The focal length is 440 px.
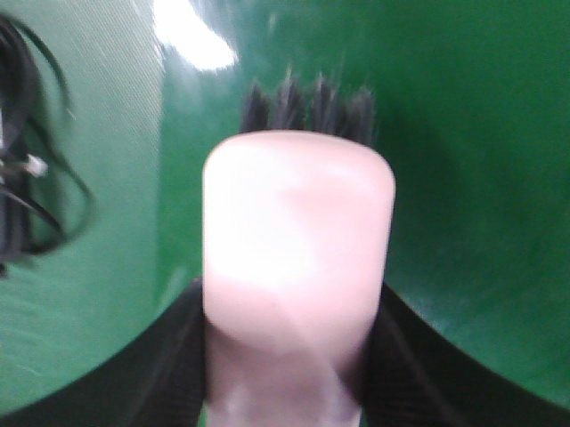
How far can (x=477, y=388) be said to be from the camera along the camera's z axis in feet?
0.23

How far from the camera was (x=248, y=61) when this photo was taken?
0.18 metres

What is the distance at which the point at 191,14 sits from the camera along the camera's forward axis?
0.18m

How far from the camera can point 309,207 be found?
92 millimetres

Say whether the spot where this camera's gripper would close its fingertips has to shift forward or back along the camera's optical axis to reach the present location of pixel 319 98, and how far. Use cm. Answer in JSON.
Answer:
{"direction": "forward", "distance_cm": 4.8}

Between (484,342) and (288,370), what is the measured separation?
0.502 ft

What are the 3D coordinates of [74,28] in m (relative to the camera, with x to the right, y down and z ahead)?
(-0.088, -0.072, 0.186)

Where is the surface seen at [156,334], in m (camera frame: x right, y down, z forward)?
(-0.026, 0.027, 0.089)

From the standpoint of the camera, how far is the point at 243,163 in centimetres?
9.3

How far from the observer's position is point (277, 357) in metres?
0.10

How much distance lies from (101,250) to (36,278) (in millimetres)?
41

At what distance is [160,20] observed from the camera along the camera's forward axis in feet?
0.59

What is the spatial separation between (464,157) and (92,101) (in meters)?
0.16

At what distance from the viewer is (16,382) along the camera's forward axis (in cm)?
25.2

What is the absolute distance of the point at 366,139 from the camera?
0.533 feet

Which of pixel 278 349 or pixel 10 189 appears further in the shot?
pixel 10 189

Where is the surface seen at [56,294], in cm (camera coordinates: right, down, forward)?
(-11.8, 5.0, 23.0)

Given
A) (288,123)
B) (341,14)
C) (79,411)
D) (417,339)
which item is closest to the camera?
(79,411)

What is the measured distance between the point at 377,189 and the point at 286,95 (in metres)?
0.08

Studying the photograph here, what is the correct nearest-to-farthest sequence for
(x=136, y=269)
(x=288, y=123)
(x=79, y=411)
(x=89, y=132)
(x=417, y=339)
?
(x=79, y=411)
(x=417, y=339)
(x=288, y=123)
(x=89, y=132)
(x=136, y=269)

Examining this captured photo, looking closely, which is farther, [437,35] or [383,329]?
[437,35]

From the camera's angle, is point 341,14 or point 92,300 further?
point 92,300

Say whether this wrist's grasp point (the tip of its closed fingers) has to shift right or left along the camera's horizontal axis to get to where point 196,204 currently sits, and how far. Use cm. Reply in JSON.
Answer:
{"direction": "left", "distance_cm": 4.2}

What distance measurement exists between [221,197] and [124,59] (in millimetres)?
122

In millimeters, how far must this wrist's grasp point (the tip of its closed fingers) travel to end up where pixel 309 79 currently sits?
99

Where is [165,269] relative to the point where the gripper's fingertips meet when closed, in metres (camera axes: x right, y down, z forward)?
(-0.060, 0.005, 0.099)

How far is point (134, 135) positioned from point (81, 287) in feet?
0.29
